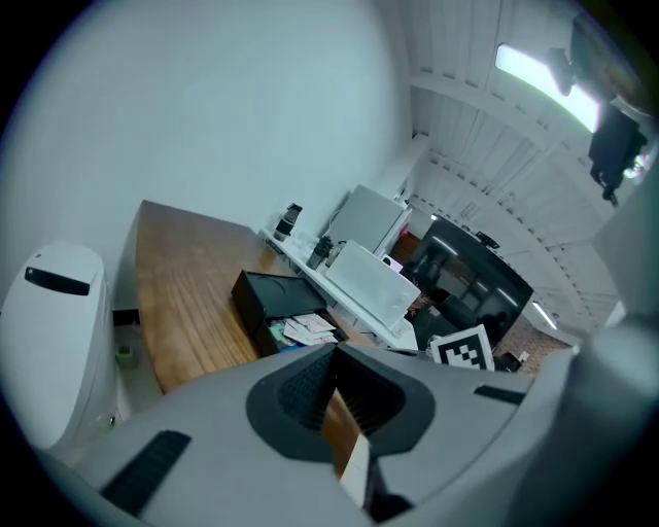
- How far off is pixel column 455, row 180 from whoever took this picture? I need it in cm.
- Close to 204.8 cm.
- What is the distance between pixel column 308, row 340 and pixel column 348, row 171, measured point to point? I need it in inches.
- Close to 54.6 in.
